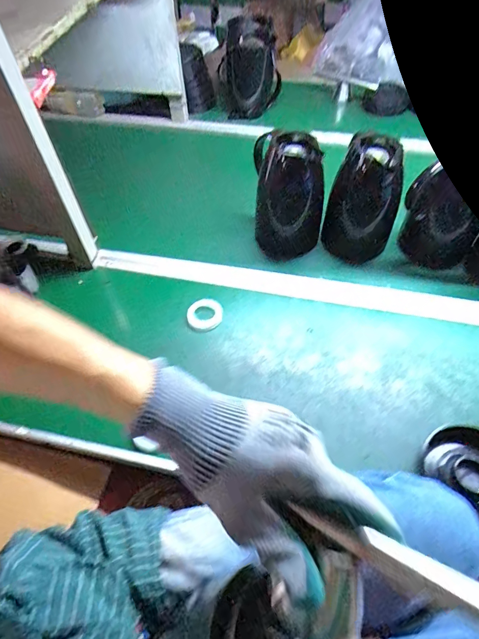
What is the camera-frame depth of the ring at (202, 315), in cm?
65.4
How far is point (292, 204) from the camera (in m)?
0.695
